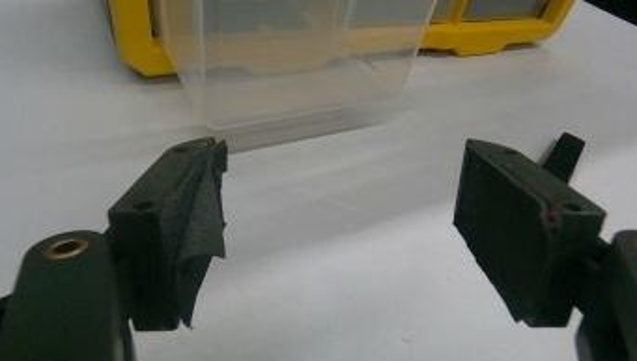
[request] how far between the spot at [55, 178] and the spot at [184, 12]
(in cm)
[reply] 8.9
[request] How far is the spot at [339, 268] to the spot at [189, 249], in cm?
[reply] 8.9
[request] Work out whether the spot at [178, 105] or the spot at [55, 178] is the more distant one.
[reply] spot at [178, 105]
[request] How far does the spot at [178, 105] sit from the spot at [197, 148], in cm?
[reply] 13.8
